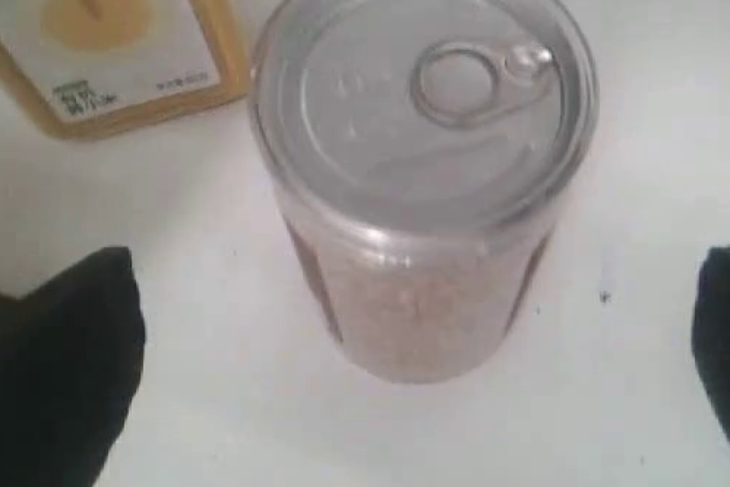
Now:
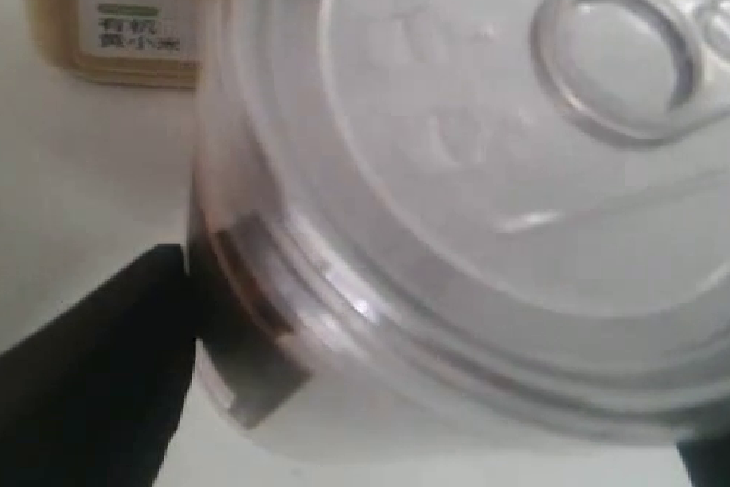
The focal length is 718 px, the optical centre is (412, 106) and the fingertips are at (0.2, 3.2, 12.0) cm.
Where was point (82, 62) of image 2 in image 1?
[68, 129]
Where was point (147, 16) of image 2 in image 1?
[83, 86]
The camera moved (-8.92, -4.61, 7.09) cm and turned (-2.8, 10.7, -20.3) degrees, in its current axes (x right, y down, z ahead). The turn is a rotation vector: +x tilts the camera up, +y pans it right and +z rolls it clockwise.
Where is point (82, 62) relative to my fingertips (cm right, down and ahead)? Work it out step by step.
Same point in image 1: (68, 129)
Lens distortion: small
Corrected for the turn = (68, 129) rotated by (2.8, -10.7, 20.3) degrees = (-92, -66)
Shift in x = -92 − 82 = -174 px
Pixels from centre = -92 − 412 = -504 px
Depth = (focal length × move right − pixels from centre × move ahead) ÷ shift = (718 × (-8.92) − (-504) × 7.09) ÷ (-174) = (-6404.56 − (-3573.36)) ÷ (-174) = -2831.2 ÷ (-174) = 16.3 cm
Right of the camera = (x − centre x) × depth ÷ focal length = (82 − 412) × 16.3 ÷ 718 = -7.5 cm
Down from the camera = (y − centre y) × depth ÷ focal length = (62 − 106) × 16.3 ÷ 718 = -1.0 cm
Offset = (right, down, depth) − fingertips = (-7.5, -1.0, 16.3) − (0.2, 3.2, 12.0) = (-7.7, -4.2, 4.3) cm
Would the fingertips close on that exact spot? no
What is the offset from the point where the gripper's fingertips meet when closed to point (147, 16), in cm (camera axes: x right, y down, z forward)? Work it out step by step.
Same point in image 1: (83, 86)
Lens distortion: small
Corrected for the turn = (83, 86) rotated by (2.8, -10.7, 20.3) degrees = (-58, -105)
Shift in x = -58 − 147 = -205 px
Pixels from centre = -58 − 412 = -470 px
Depth = (focal length × move right − pixels from centre × move ahead) ÷ shift = (718 × (-8.92) − (-470) × 7.09) ÷ (-205) = (-6404.56 − (-3332.3)) ÷ (-205) = -3072.26 ÷ (-205) = 15.0 cm
Right of the camera = (x − centre x) × depth ÷ focal length = (147 − 412) × 15.0 ÷ 718 = -5.5 cm
Down from the camera = (y − centre y) × depth ÷ focal length = (16 − 106) × 15.0 ÷ 718 = -1.9 cm
Offset = (right, down, depth) − fingertips = (-5.5, -1.9, 15.0) − (0.2, 3.2, 12.0) = (-5.7, -5.1, 3.0) cm
Would the fingertips close on that exact spot? no
